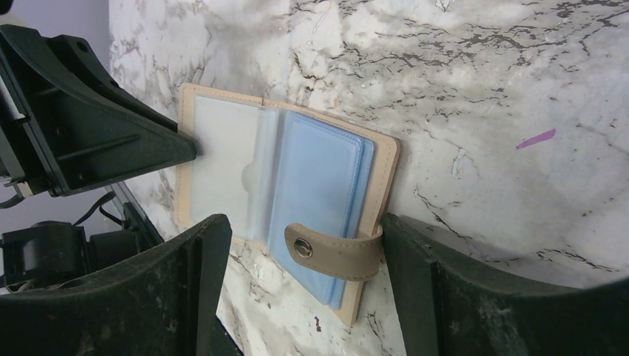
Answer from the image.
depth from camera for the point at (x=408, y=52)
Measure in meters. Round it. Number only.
0.14

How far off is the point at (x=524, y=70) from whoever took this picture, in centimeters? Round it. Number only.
11

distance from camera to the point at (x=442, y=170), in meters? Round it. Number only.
0.13

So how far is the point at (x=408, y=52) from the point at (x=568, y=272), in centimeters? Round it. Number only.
10

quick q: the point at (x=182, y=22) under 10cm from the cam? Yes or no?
No

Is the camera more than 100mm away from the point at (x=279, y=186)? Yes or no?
Yes

